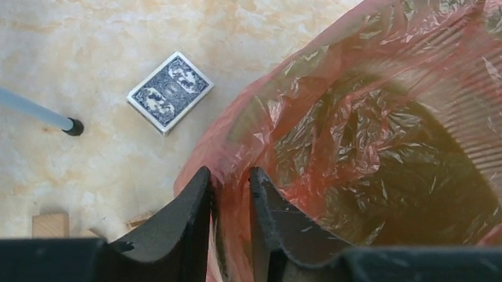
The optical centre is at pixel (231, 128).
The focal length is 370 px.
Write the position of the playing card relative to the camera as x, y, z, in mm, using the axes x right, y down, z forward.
(-79, -39, 449)
